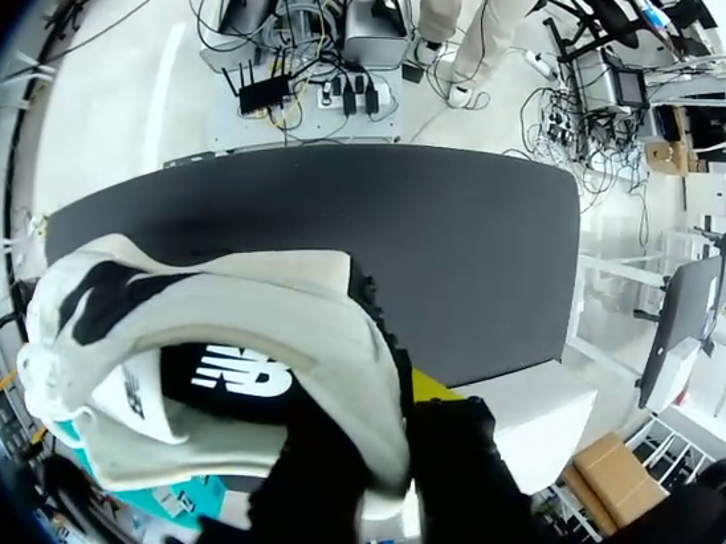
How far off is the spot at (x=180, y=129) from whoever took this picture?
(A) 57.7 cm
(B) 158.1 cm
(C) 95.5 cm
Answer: (C) 95.5 cm
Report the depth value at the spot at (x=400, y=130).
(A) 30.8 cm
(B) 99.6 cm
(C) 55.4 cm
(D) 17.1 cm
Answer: (B) 99.6 cm
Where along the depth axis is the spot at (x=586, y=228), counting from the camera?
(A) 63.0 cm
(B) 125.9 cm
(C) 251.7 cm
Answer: (B) 125.9 cm
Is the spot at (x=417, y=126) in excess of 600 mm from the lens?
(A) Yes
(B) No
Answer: (A) Yes
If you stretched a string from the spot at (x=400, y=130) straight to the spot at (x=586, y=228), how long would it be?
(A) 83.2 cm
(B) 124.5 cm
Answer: (B) 124.5 cm
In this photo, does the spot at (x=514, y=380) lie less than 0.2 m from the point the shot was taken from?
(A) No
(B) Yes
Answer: (A) No
